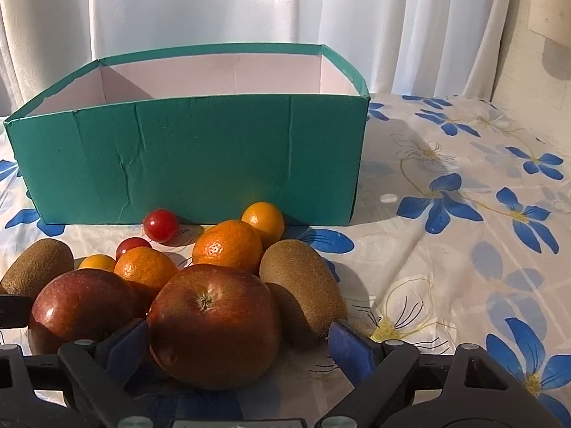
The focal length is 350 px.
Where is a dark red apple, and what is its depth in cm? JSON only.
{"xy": [213, 321], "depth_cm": 14.7}
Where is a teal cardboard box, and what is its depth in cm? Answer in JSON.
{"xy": [200, 133], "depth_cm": 22.0}
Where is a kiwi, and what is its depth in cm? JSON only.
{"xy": [303, 287], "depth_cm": 18.3}
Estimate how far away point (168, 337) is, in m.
0.149
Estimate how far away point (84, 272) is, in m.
0.161
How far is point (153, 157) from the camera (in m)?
0.234
